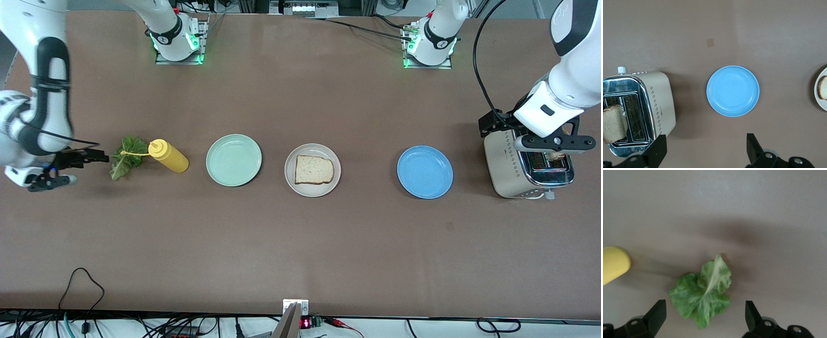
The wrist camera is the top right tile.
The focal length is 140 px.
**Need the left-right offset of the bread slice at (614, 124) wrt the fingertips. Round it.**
left 11 in

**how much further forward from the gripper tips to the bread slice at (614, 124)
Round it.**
8 in

